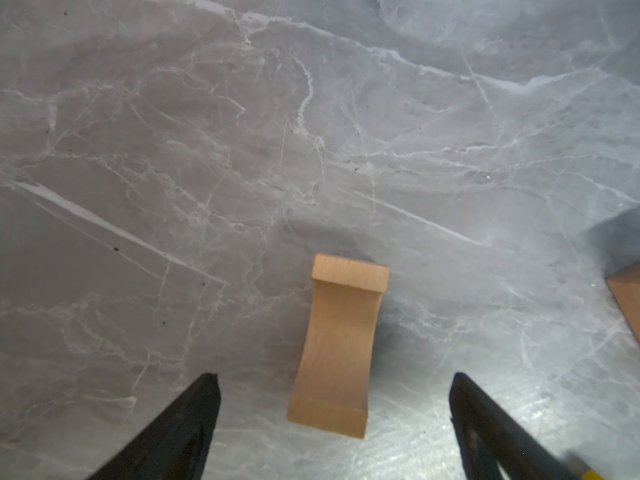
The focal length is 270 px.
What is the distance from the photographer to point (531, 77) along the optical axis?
128mm

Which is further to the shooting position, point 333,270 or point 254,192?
point 254,192

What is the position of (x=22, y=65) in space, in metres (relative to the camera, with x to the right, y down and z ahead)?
(-0.175, -0.097, 0.167)

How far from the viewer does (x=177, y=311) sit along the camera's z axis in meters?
0.141

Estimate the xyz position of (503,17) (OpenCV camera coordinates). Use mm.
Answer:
(96, -108, 133)

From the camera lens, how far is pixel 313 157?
0.457 ft

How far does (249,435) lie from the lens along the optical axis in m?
0.132

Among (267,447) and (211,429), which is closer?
(211,429)

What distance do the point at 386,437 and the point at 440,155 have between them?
0.421ft

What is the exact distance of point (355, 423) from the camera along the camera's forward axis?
9.8 centimetres

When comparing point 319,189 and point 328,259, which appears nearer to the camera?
point 328,259

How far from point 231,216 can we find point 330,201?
52 mm

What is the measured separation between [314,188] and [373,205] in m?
0.031

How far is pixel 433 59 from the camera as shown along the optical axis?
13.5cm

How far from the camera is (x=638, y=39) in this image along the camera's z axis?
4.85 inches

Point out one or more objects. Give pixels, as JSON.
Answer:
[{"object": "notched block", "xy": [339, 333]}]

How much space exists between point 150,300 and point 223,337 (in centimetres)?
4.3

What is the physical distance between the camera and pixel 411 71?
13.6 cm
